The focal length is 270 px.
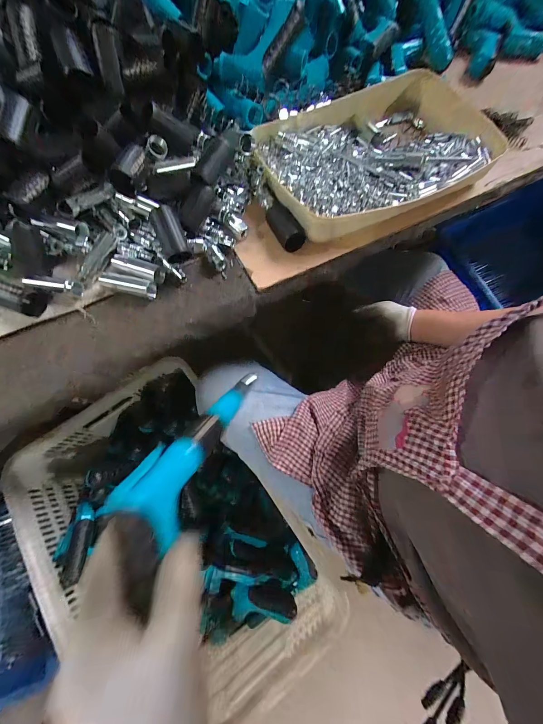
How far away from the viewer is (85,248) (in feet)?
1.254

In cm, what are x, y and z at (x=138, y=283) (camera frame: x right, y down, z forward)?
(-17.6, -10.4, 35.5)

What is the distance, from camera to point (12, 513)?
1.659ft

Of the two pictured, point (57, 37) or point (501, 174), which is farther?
point (501, 174)

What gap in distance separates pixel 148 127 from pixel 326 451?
518mm

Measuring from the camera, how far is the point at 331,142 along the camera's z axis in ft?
1.425

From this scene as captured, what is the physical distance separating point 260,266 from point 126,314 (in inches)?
7.54

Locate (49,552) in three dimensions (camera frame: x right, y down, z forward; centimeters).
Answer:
(-42.3, 36.4, 50.9)

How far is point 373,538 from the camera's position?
0.336 metres

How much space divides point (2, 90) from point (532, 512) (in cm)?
65.5

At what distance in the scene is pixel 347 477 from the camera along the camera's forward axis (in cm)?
36.7

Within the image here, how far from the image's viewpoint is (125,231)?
37.5 cm

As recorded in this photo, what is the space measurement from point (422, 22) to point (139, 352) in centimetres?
80.3

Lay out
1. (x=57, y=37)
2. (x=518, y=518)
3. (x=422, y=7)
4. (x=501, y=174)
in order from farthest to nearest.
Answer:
(x=422, y=7), (x=501, y=174), (x=57, y=37), (x=518, y=518)

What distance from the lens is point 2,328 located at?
34.6cm

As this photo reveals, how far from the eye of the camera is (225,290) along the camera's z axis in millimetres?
368

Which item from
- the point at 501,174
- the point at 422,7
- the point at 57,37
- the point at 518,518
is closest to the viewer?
the point at 518,518

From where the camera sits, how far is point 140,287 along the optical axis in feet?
1.160

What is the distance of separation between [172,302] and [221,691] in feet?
2.329

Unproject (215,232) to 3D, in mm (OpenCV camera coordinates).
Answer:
(-79, -186, 383)

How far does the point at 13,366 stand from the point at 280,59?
1.824 ft

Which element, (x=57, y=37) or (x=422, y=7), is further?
(x=422, y=7)

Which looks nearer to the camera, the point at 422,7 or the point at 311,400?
the point at 311,400
